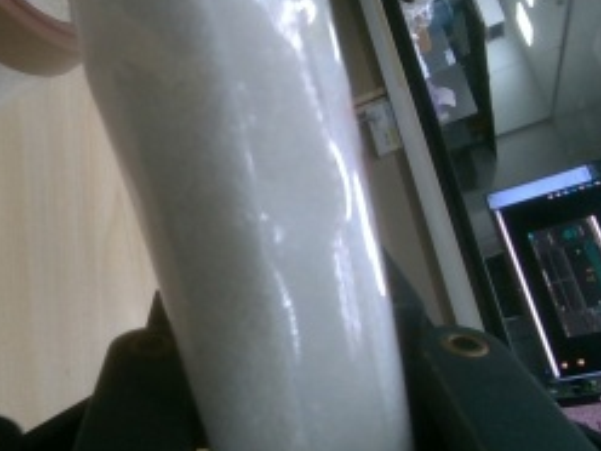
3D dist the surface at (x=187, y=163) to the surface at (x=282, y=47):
1.7 centimetres
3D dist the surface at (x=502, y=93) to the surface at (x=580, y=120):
50.7 centimetres
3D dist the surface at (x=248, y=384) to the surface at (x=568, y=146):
407.8 centimetres
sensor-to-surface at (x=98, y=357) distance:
24.3 centimetres
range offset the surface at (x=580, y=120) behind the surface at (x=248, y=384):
367.5 centimetres
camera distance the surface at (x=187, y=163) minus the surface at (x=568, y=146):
-365.5 centimetres
